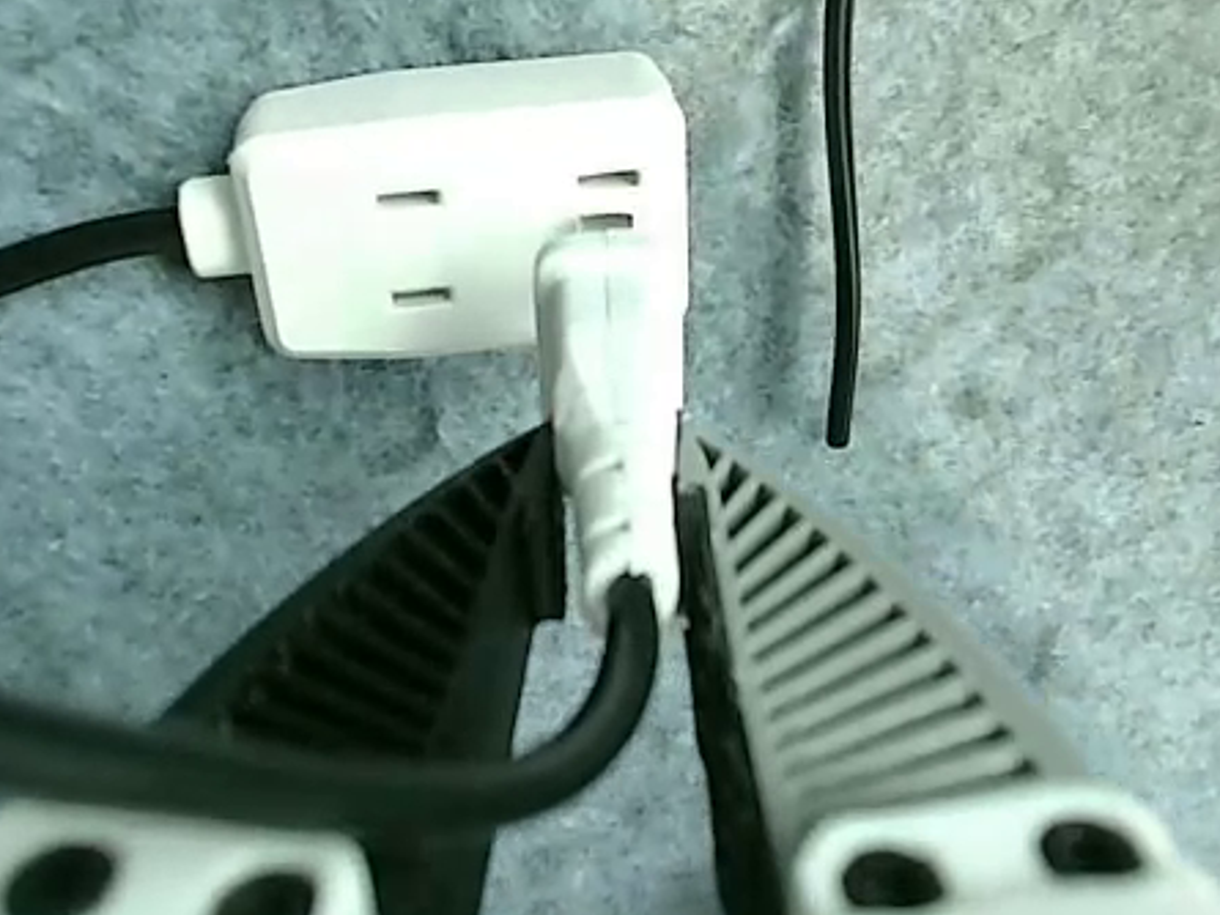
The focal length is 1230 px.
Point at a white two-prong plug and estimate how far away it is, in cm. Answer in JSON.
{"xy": [601, 354], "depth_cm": 11.7}
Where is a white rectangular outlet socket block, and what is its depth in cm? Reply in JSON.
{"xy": [418, 217], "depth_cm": 13.6}
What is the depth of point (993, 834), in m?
0.076
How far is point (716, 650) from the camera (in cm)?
9.5
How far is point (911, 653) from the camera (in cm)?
9.4
